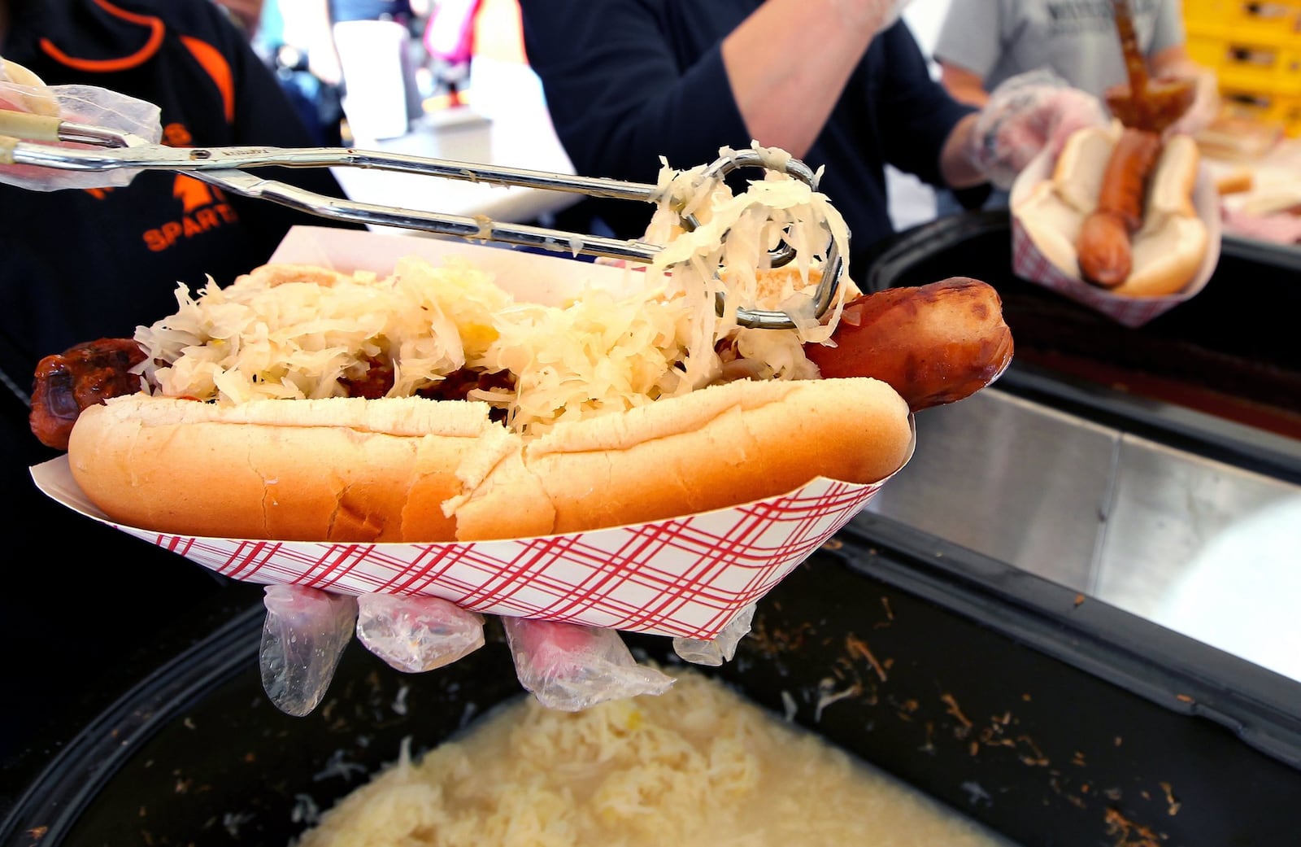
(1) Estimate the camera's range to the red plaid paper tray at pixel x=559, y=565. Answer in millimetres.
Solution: Roughly 159 millimetres.
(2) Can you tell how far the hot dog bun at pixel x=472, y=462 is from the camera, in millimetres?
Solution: About 167 millimetres from the camera.
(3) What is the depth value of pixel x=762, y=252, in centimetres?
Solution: Depth: 17.1 centimetres.
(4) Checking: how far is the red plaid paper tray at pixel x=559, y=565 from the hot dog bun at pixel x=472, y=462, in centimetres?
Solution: Close to 2.6 centimetres.
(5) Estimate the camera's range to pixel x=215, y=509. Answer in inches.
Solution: Depth: 6.8 inches.
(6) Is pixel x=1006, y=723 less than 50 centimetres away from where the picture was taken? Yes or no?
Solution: yes
